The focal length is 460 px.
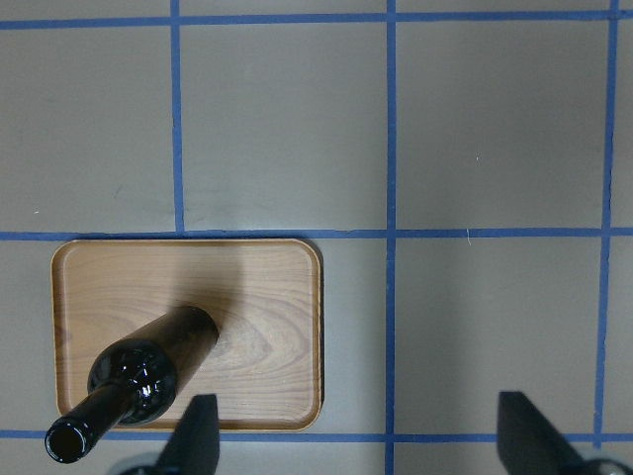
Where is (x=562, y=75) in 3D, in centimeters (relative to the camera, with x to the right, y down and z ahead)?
(27.0, -18.0, 51.0)

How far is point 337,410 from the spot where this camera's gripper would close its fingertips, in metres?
0.405

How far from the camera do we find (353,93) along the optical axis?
0.517 meters

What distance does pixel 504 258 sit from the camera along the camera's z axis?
52.4cm

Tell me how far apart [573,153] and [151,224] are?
0.488 m

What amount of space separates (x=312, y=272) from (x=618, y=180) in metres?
0.363

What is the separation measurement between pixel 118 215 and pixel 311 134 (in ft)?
0.796

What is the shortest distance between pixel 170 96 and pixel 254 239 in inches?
7.46

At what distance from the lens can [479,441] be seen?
0.537 meters

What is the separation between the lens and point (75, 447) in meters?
0.285

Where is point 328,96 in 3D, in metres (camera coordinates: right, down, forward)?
(0.009, -0.159, 0.518)

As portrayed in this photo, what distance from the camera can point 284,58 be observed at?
51.7cm

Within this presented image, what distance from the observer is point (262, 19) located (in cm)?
51.4

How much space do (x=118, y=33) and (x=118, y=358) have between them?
0.368 meters

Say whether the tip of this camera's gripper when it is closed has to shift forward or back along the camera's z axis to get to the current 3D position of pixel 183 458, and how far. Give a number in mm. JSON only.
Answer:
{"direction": "back", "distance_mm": 48}

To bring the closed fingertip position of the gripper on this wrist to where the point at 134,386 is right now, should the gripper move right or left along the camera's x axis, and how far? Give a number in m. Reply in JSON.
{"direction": "left", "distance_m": 0.158}

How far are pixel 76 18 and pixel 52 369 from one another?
41.0cm

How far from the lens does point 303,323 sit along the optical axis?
0.531 m

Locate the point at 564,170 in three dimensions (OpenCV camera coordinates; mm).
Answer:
(275, -75, 517)

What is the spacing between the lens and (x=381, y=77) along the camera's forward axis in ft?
1.691

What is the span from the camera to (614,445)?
53.4 cm

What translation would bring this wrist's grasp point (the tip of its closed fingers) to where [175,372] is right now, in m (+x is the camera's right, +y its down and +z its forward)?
(-0.135, 0.057, 0.227)
